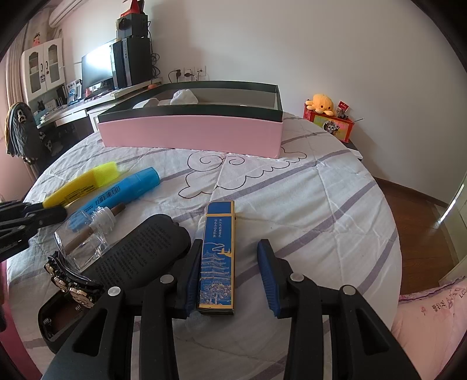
<question>Hey, how wide's the blue lighter seen at (217, 257)? A rough figure will do.</question>
<answer>2 centimeters</answer>
<question>What is the Euclidean distance between the blue lighter seen at (217, 257) and the black case seen at (137, 257)?
A: 11 centimeters
B: 5 centimeters
C: 3 centimeters
D: 24 centimeters</question>
<answer>B</answer>
